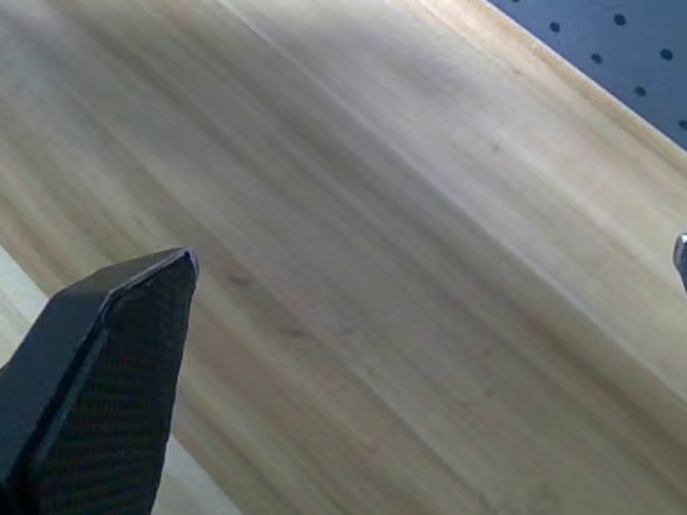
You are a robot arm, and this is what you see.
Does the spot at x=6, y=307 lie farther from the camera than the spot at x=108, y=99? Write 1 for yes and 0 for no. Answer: 0
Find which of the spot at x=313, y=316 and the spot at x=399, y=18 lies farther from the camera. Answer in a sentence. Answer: Between the spot at x=313, y=316 and the spot at x=399, y=18, the one lying at greater depth is the spot at x=399, y=18.
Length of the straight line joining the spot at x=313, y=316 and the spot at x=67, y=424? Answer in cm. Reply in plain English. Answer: Straight-line distance, the spot at x=313, y=316 to the spot at x=67, y=424: 19.4 centimetres.
